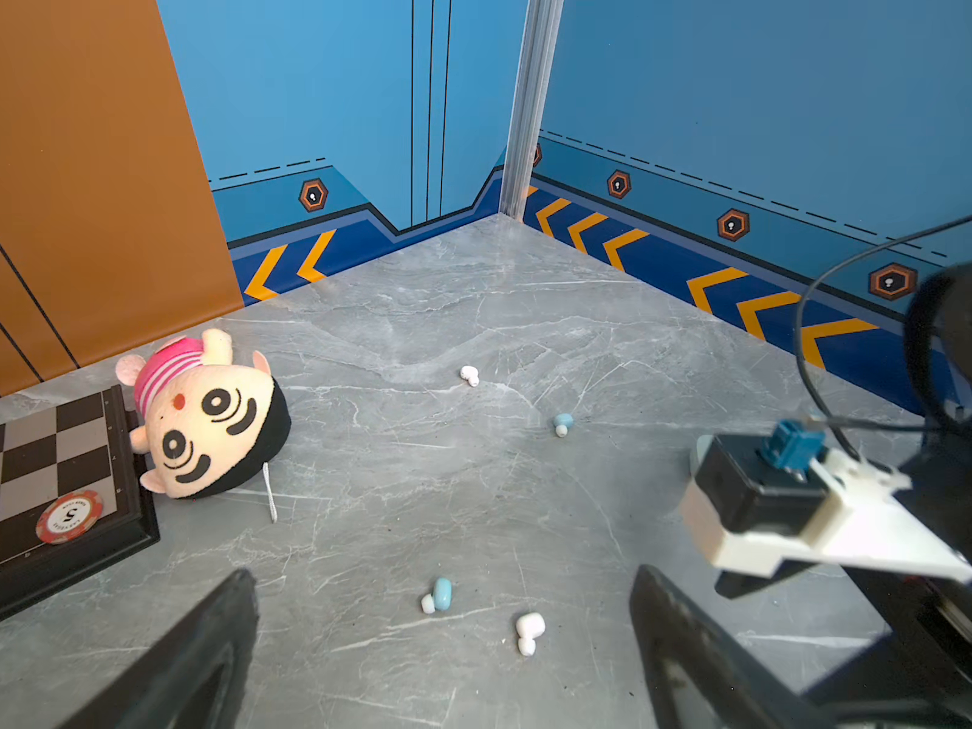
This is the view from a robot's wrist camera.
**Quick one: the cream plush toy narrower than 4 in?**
nope

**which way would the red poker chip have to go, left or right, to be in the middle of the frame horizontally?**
right

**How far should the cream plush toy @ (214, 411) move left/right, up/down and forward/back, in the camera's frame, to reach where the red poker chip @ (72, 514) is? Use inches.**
left: 3.8, then down: 2.8, then back: 0.8

